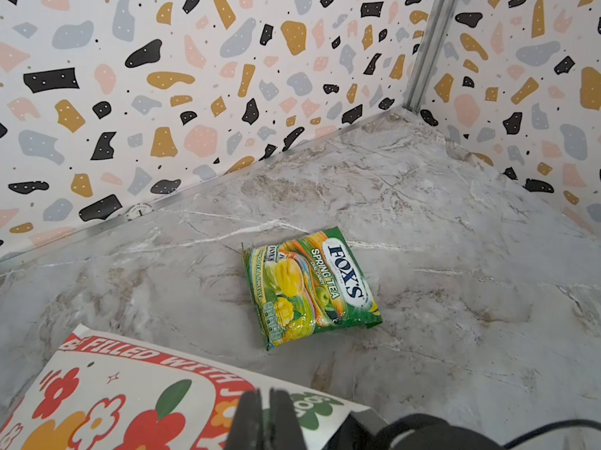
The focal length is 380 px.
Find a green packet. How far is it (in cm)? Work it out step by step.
Pixel: (309, 289)
Endpoints: (254, 303), (362, 274)
Span in the image = √((362 - 254)² + (303 - 274)²) = 112 px
True span ≈ 14.1 cm
Depth = focal length · true span / span in the image = 380 · 14.1 / 112 = 47.8 cm
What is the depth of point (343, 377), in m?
0.422
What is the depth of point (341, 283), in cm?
47.1
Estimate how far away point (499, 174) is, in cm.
68.0
